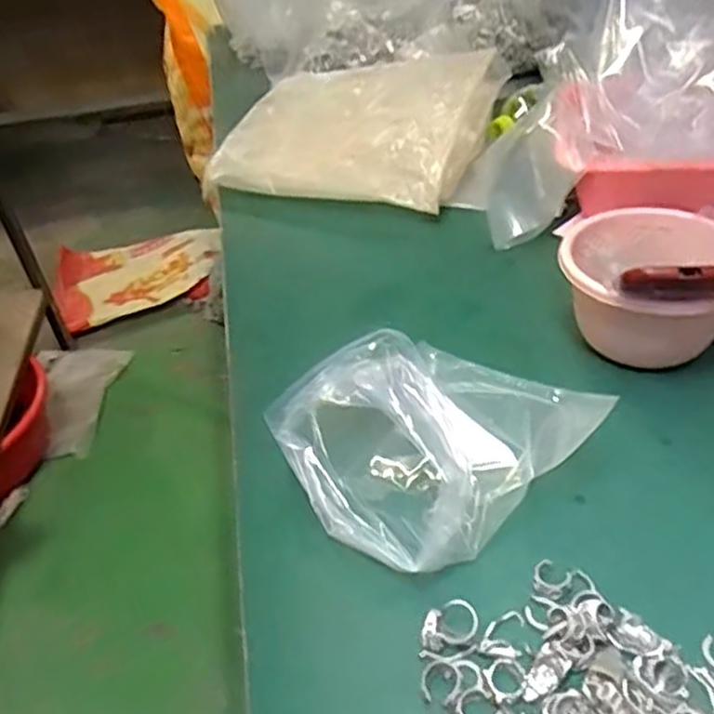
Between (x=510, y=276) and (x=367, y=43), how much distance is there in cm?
52.4

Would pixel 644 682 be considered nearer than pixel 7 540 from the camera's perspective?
Yes

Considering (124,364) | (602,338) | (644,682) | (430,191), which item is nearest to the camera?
(644,682)

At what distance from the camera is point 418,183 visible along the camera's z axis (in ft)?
2.64

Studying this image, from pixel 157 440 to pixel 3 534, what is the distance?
342mm

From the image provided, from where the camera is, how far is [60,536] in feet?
4.70

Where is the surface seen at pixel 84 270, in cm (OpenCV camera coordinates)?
(-76.0, -24.2, 205.0)

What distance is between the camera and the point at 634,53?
771mm

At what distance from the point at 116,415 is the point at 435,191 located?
108.5 centimetres

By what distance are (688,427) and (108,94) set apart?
2364 mm

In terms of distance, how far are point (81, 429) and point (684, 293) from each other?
1.38 meters

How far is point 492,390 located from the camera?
57.2 cm

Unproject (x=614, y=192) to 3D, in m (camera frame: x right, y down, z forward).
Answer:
(0.250, -0.159, 0.715)

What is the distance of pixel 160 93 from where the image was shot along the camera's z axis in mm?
2461

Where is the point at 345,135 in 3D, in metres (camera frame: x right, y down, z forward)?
(-0.014, -0.269, 0.893)

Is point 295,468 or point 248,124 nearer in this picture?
point 295,468

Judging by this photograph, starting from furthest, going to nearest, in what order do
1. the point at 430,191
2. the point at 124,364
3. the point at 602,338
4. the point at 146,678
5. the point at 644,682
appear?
the point at 124,364, the point at 146,678, the point at 430,191, the point at 602,338, the point at 644,682

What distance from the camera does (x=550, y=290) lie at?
0.70m

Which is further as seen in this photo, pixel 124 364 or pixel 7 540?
pixel 124 364

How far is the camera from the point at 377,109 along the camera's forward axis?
898 millimetres

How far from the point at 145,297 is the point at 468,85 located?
4.182 ft

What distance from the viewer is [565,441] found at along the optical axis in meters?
0.48

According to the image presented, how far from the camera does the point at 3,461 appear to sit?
1.42 meters
